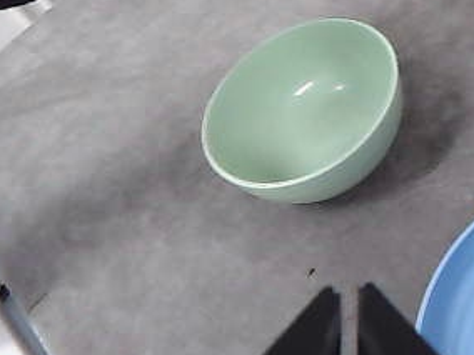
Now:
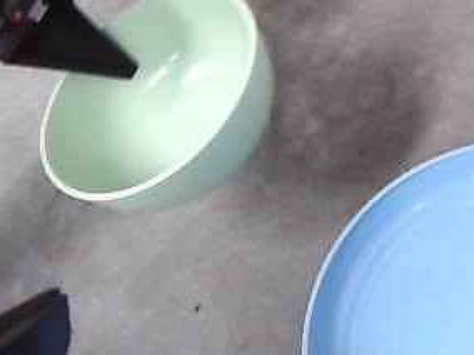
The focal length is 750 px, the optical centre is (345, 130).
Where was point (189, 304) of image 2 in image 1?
[305, 265]
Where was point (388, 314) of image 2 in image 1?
out of view
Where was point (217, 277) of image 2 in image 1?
[336, 244]
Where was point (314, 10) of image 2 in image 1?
out of view
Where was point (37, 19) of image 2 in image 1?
moved
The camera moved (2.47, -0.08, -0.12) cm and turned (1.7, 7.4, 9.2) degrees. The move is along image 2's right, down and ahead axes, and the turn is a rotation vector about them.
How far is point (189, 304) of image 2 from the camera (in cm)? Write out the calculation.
Match in image 1: (305, 265)
Lens distortion: small
With the camera's turn undone = (305, 265) rotated by (-1.7, -7.4, -9.2) degrees = (231, 303)
Disparity in x = 231 - 189 = 42 px
Pixels from centre = 231 - 345 = -114 px
Depth = (focal length * move right - pixels from centre * move ahead) / disparity = (750 * 2.47 - (-114) * (-0.12)) / 42 = (1852.5 - 13.68) / 42 = 1838.82 / 42 = 43.8 cm
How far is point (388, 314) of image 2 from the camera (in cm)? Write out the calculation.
Match in image 1: out of view, so can't triangulate
Depth by eye ~ 38.7 cm
